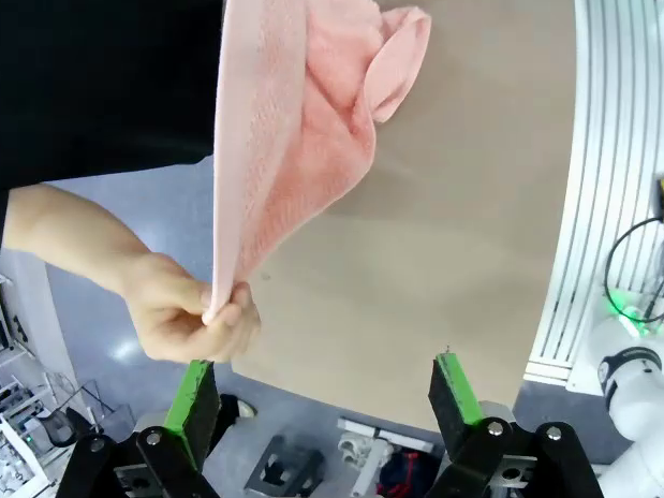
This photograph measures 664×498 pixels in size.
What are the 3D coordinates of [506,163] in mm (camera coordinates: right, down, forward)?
(256, -126, 523)

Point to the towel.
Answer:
(284,133)

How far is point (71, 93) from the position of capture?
41.9 centimetres

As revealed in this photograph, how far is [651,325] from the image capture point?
1.777ft

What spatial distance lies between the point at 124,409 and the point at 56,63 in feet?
10.758

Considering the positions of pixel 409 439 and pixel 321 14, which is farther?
pixel 409 439

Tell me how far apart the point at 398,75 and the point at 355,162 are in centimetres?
13.9

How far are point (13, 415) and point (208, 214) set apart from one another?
13.371 ft

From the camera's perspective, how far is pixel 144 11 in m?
0.470

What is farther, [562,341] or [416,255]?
[562,341]

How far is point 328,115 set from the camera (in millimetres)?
540

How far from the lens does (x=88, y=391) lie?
2.927m

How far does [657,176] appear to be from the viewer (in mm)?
532

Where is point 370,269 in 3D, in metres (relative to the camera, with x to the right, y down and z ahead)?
(0.065, 0.035, 0.653)

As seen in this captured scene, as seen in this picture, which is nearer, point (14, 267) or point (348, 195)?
point (348, 195)

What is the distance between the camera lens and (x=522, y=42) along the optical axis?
46.2cm

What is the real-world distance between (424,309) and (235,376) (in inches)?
69.90

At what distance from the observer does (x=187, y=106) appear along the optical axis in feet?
2.064
